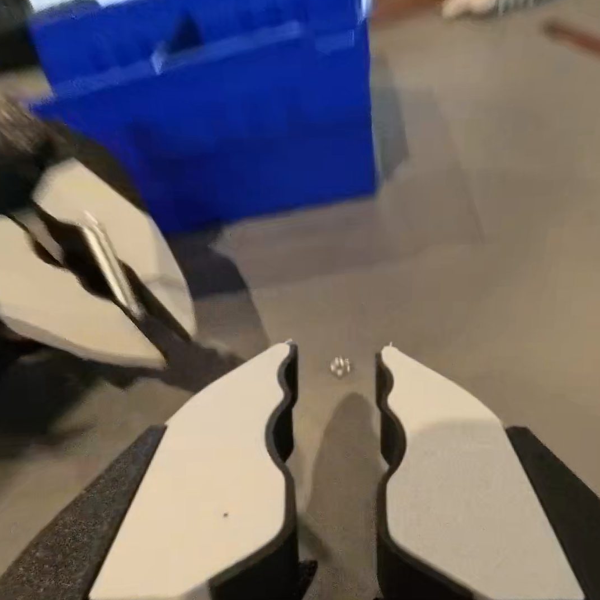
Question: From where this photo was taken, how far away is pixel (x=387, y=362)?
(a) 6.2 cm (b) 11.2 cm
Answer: b

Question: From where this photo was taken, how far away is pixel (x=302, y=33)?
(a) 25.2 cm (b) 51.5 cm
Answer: a

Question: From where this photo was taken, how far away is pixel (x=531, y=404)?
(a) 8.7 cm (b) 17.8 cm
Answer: b

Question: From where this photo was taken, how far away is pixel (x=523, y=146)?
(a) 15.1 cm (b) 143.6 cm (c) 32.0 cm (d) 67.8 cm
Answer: c

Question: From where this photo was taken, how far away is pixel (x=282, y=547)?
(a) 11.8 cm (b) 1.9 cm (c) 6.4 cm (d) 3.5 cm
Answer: c

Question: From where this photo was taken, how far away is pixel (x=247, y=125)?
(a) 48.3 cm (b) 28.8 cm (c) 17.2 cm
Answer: b

